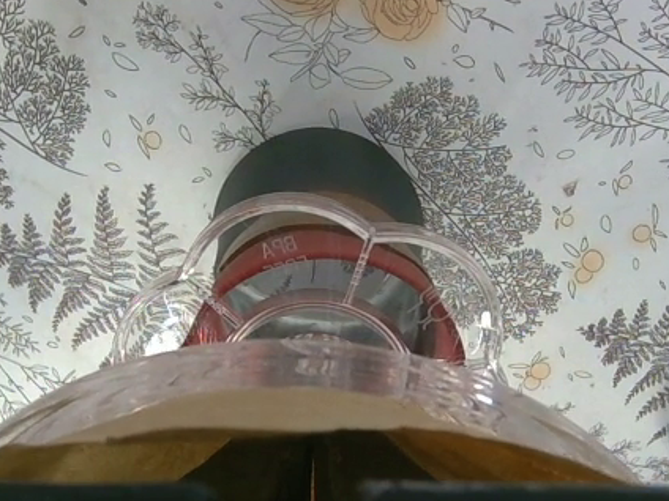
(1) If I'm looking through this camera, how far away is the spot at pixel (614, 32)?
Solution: About 25.5 centimeters.
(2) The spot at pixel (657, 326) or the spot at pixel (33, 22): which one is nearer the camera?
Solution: The spot at pixel (33, 22).
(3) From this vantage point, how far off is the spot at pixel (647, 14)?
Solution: About 25.3 centimeters.
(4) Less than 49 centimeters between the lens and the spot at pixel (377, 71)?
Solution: Yes.
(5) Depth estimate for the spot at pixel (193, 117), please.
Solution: About 26.0 centimeters.
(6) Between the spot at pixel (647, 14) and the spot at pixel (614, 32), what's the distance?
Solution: About 1.4 centimeters.
